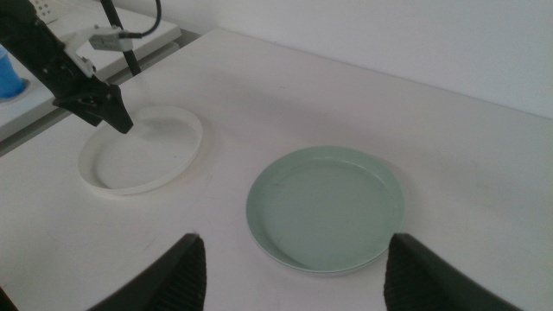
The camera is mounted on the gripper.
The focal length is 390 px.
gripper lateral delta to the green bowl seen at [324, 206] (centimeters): right by 5.0
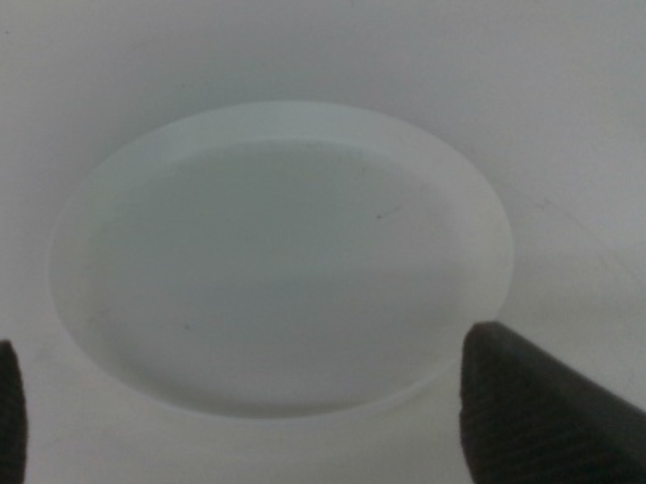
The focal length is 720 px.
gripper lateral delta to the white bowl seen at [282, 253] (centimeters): right by 2.1
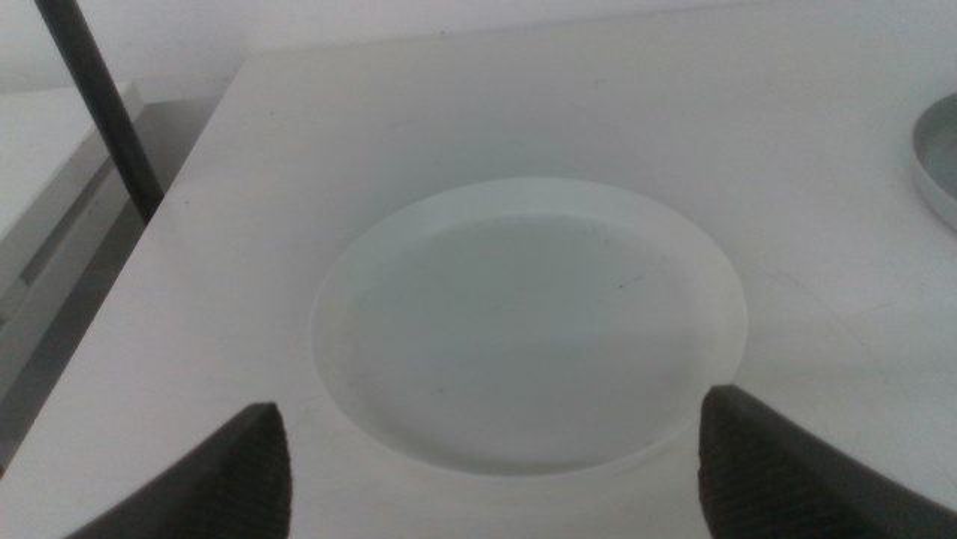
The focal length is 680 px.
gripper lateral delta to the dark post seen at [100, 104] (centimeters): left by 21.8
